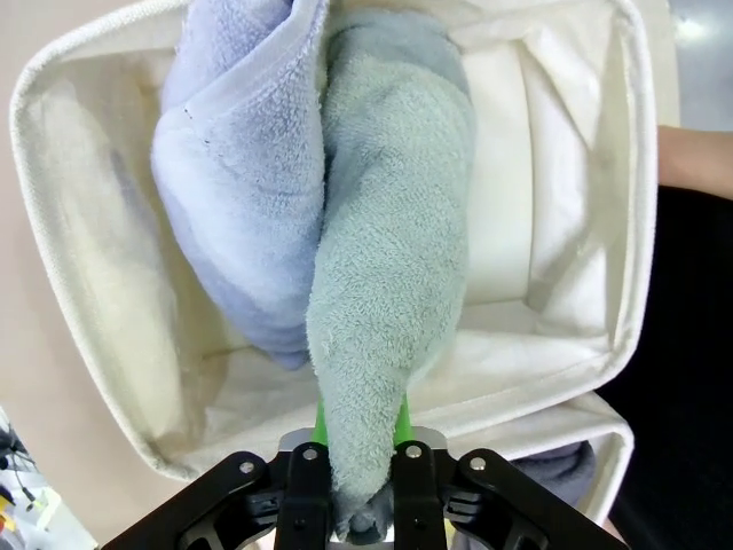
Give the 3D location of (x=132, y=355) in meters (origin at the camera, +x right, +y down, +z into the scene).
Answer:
(-0.115, 0.035, 0.181)

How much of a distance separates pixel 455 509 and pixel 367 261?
79 millimetres

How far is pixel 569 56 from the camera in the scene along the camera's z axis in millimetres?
188

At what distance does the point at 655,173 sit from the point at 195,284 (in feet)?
0.95

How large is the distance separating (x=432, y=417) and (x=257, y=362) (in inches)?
5.39

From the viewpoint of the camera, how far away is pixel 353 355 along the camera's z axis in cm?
11.9

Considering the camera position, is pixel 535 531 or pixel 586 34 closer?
pixel 535 531

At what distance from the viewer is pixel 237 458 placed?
0.10 metres

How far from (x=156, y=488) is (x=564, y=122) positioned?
1.599ft

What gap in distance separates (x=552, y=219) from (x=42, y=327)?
1.388 feet

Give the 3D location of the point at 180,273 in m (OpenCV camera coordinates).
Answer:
(-0.122, -0.007, 0.254)

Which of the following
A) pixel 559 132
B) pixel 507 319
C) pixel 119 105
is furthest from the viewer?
pixel 507 319

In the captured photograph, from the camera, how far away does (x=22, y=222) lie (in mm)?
253

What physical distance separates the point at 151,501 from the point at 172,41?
1.433ft

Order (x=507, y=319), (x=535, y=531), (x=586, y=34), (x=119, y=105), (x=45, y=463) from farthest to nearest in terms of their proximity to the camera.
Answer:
(x=45, y=463) > (x=507, y=319) > (x=119, y=105) > (x=586, y=34) > (x=535, y=531)

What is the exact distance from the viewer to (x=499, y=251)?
0.953 ft

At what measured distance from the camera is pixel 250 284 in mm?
201

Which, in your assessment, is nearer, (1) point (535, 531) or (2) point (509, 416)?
(1) point (535, 531)

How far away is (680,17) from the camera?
3.211 ft

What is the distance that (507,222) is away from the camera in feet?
0.93

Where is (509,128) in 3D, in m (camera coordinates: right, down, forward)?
(0.096, -0.105, 0.259)

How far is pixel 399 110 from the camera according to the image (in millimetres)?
158

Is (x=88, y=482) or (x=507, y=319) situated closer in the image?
(x=507, y=319)
